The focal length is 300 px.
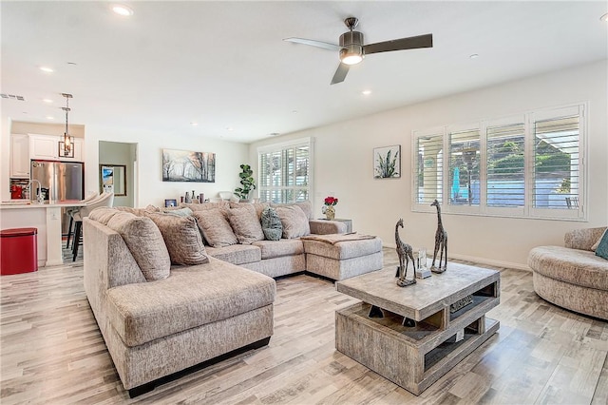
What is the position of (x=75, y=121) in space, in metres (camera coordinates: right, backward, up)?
(-4.87, -6.49, 1.73)

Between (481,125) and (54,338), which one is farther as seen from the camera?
(481,125)

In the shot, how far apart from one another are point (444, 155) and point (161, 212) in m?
4.29

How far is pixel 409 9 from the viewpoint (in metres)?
2.54

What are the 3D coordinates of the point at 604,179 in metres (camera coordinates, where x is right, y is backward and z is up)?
(3.52, -3.57, 0.27)

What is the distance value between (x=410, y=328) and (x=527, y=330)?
1.28m

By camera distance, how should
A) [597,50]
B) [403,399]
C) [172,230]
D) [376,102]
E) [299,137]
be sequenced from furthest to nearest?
[299,137], [376,102], [597,50], [172,230], [403,399]

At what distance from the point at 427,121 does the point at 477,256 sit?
2335 millimetres

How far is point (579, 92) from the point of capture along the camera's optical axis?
376 centimetres

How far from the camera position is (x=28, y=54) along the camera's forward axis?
11.0ft

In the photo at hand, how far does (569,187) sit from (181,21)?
15.6 ft

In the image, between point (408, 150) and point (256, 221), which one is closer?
point (256, 221)

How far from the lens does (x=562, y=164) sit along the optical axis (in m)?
3.83

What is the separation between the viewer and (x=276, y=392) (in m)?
1.67

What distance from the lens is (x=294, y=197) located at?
7961 mm

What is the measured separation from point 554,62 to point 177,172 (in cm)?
790

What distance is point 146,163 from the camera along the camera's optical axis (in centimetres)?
771

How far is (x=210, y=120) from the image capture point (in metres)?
6.56

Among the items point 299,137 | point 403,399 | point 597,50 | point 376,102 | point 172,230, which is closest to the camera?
point 403,399

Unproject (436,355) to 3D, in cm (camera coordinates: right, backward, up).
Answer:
(83, -191, -96)

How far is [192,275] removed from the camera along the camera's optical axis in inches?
88.6

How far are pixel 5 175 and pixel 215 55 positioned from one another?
19.8ft

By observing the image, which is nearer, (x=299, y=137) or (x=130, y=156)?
(x=299, y=137)
